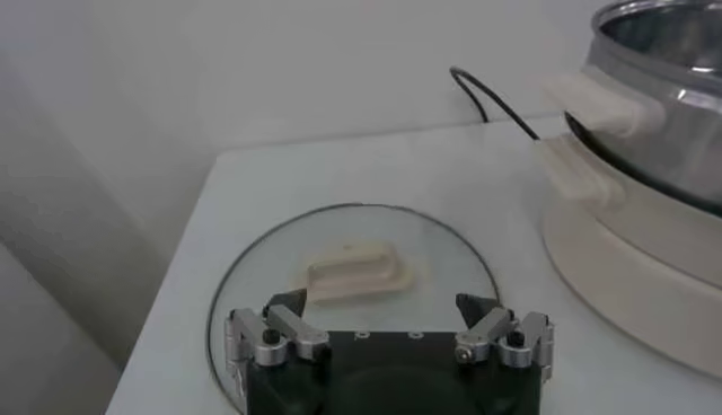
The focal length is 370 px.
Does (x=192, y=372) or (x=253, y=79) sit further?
(x=253, y=79)

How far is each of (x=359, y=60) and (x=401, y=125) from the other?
0.124 metres

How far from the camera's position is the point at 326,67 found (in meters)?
0.538

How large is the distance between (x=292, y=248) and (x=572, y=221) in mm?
281

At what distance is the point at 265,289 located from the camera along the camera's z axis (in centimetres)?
37.2

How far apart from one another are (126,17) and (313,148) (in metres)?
0.295

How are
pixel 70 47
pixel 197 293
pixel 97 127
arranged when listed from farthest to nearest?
pixel 97 127
pixel 70 47
pixel 197 293

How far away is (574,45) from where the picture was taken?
552mm

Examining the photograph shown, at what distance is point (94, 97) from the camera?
1.746 feet

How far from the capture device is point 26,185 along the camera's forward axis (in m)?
0.604

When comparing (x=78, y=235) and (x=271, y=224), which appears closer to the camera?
(x=271, y=224)

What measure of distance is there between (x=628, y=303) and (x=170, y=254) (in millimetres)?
723

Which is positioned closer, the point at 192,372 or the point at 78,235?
the point at 192,372

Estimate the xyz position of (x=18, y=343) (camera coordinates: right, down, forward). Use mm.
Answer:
(-493, 192, 527)

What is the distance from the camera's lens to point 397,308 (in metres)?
0.346

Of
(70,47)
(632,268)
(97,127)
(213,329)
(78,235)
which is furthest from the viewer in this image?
(78,235)

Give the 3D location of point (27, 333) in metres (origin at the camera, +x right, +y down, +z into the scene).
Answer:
(-0.492, 0.182, 0.540)

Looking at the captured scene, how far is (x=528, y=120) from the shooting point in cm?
62.1

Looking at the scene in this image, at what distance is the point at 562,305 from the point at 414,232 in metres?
0.160

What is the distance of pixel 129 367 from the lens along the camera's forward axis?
32.9cm

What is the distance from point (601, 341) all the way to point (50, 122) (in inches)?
29.37

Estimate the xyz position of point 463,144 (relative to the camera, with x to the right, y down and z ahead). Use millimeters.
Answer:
(152, -97, 563)

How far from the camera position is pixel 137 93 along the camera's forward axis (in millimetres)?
535
